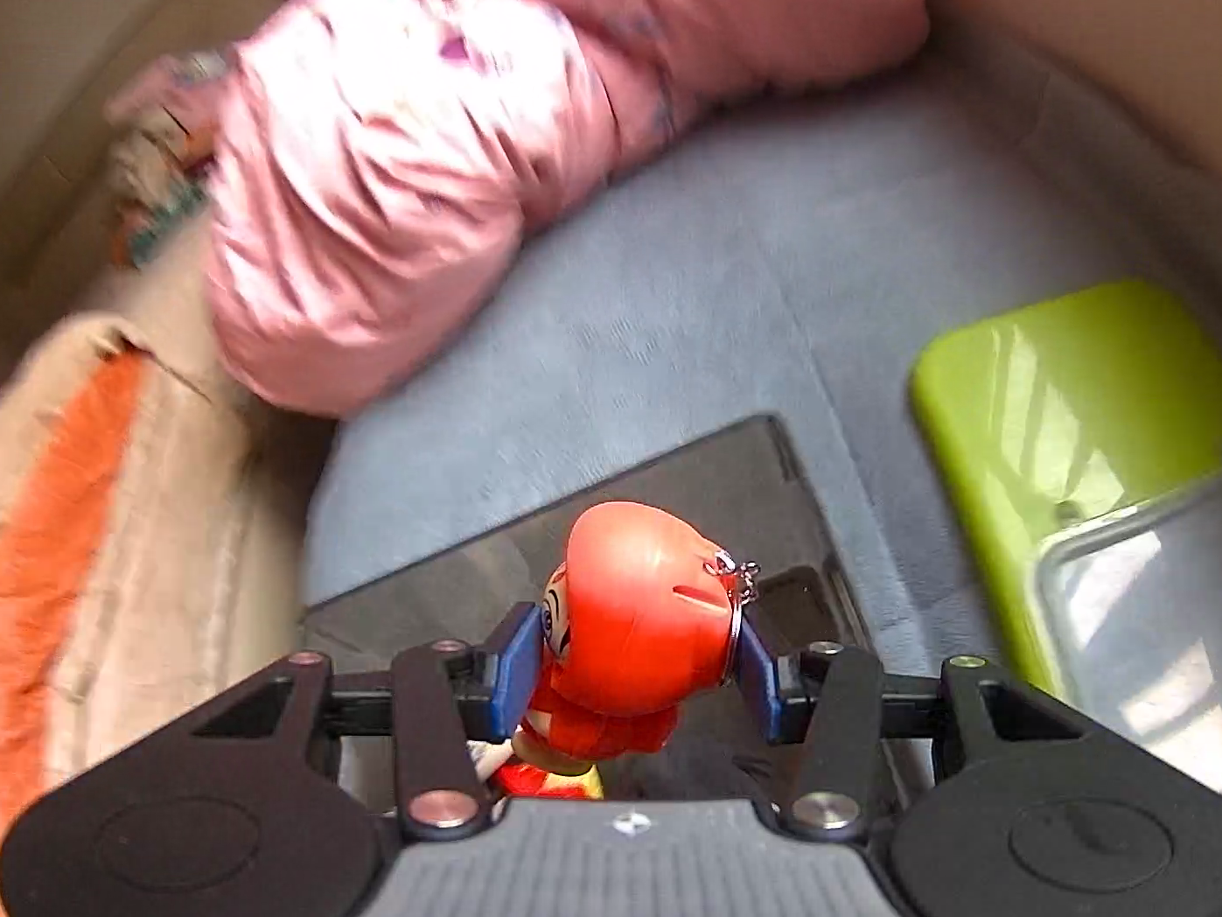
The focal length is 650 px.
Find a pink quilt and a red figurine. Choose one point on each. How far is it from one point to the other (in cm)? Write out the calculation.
Pink quilt: at (517, 39), depth ≈ 51.6 cm
Red figurine: at (643, 604), depth ≈ 12.0 cm
Offset in the image plane ≈ 45.0 cm
Depth offset = 51.6 − 12.0 = 39.6 cm
Total distance = √(offset in the image plane² + depth offset²) = √(45.0² + 39.6²) = 59.9 cm
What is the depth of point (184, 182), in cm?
117.1
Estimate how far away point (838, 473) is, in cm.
40.3
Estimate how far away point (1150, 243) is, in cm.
35.5
